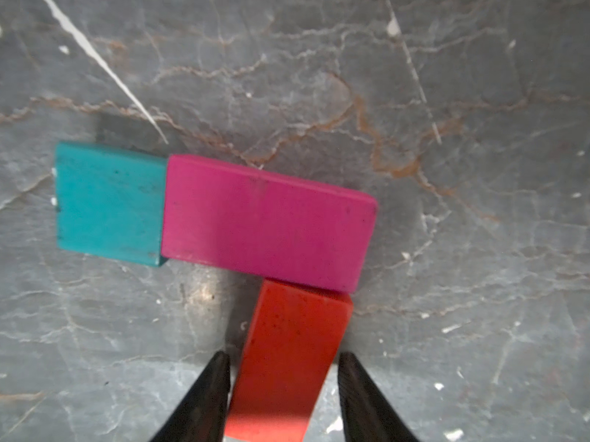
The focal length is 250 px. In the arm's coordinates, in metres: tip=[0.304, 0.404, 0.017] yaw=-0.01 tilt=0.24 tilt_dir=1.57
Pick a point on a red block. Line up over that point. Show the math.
Red block: pixel (291, 355)
Where the gripper would land: (291, 362)
Error right in the picture ≈ 0.000 m
Error up in the picture ≈ 0.012 m
Picture right, in the arm's axes = (cos(yaw), sin(yaw)) = (cos(-0.01), sin(-0.01)) = (1.000, -0.010)
Picture up, in the arm's axes = (-sin(yaw), cos(yaw)) = (0.010, 1.000)
Move = error right × picture right + error up × picture up = 0.000 × (1.000, -0.010) + 0.012 × (0.010, 1.000) = (0.000, 0.012) m
Goal = tip + move = (0.304, 0.404) + (0.000, 0.012) = (0.304, 0.416) m
Length of the move = √(0.000² + 0.012²) = 0.012 m
Already lined up (within 0.02 m)? 0.012 < 0.02, so yes
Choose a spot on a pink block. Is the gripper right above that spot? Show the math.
Pink block: pixel (268, 218)
Where the gripper would land: (291, 362)
Error right in the picture ≈ -0.007 m
Error up in the picture ≈ 0.055 m
Picture right, in the arm's axes = (cos(yaw), sin(yaw)) = (cos(-0.01), sin(-0.01)) = (1.000, -0.010)
Picture up, in the arm's axes = (-sin(yaw), cos(yaw)) = (0.010, 1.000)
Move = error right × picture right + error up × picture up = -0.007 × (1.000, -0.010) + 0.055 × (0.010, 1.000) = (-0.006, 0.055) m
Goal = tip + move = (0.304, 0.404) + (-0.006, 0.055) = (0.298, 0.459) m
Length of the move = √((-0.006)² + 0.055²) = 0.055 m
Lined up (within 0.02 m)? 0.055 ≥ 0.02, so no
